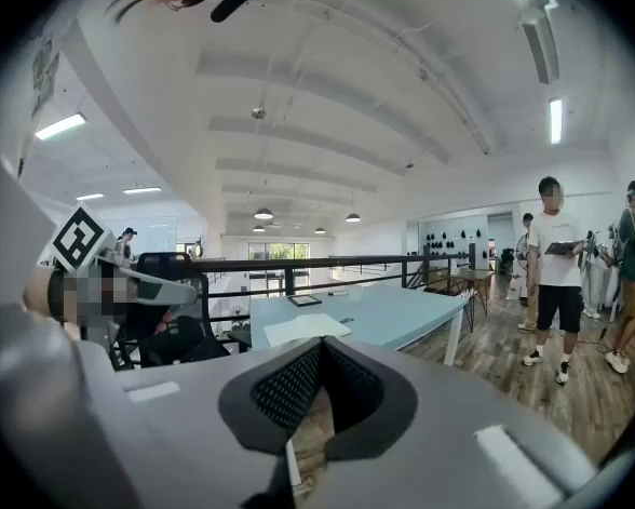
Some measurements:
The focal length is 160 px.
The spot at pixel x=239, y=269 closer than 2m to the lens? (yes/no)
Yes
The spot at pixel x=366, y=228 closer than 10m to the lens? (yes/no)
Yes
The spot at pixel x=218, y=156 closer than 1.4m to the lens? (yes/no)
No
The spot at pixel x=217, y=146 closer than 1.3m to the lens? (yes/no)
No
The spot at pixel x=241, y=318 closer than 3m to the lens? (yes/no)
Yes
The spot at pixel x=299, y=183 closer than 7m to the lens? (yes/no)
Yes
